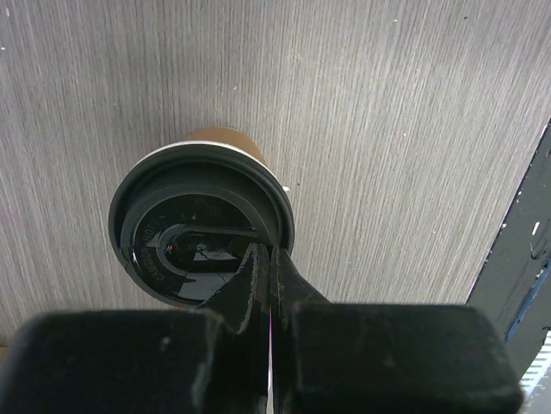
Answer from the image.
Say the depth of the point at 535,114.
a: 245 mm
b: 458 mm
a
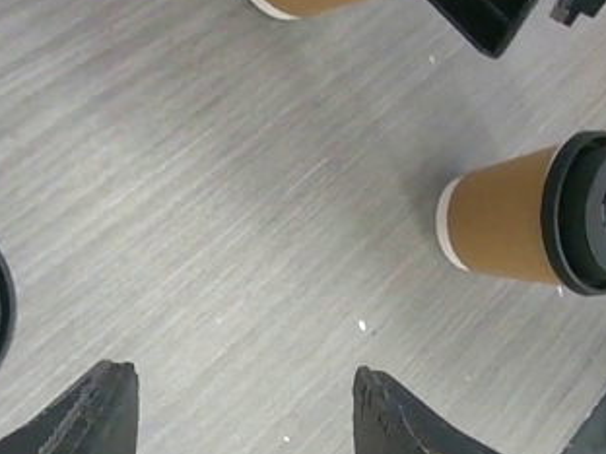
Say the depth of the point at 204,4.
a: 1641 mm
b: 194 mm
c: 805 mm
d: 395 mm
d
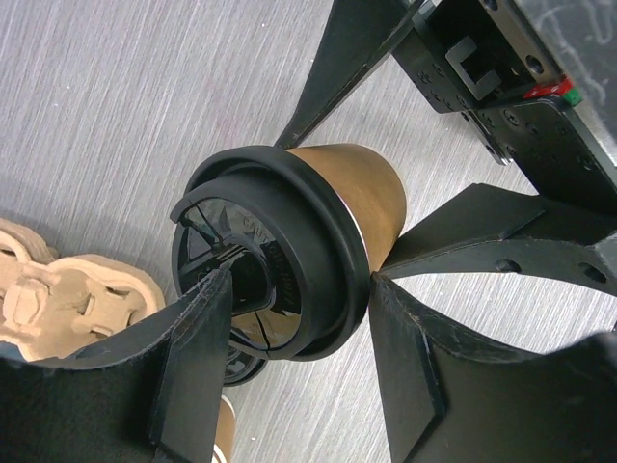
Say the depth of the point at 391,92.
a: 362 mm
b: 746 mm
a
